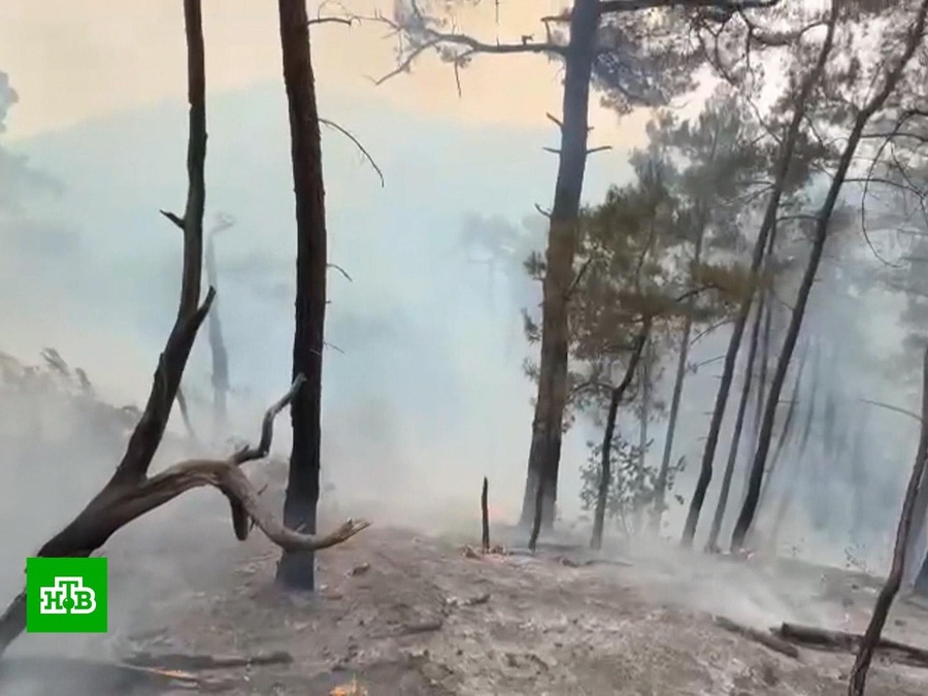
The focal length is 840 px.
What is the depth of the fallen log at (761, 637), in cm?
275.8
